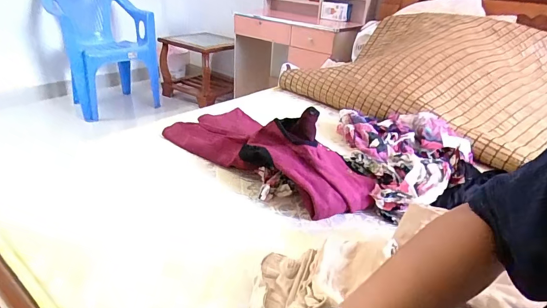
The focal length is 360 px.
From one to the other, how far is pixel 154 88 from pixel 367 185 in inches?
88.08

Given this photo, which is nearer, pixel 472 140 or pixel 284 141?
pixel 284 141

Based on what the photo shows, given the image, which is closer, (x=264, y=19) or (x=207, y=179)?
(x=207, y=179)

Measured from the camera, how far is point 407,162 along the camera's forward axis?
0.743 meters

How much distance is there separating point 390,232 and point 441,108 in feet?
1.751

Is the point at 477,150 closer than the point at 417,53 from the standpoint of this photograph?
Yes

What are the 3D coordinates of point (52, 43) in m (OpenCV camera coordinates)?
(-1.495, -0.745, 2.438)

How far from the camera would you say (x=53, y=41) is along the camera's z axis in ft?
7.958

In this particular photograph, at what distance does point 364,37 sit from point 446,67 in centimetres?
54.2

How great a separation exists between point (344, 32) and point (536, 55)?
880mm

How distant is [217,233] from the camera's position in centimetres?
77.8

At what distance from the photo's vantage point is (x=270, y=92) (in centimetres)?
140.3

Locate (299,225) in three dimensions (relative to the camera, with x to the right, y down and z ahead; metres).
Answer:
(0.049, 0.136, 0.691)

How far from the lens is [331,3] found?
7.273ft

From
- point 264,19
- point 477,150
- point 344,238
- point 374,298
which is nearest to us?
point 374,298

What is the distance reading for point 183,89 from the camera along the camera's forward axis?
9.005 feet

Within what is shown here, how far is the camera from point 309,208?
693mm

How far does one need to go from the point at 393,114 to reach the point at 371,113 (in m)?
0.084

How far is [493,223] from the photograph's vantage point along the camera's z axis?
12.55 inches

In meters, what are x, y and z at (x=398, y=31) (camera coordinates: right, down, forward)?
(0.507, -0.494, 1.461)

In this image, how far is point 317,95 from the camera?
1.317m

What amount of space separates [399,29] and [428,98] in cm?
52.7

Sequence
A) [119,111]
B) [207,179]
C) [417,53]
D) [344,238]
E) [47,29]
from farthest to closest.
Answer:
[119,111]
[47,29]
[417,53]
[207,179]
[344,238]
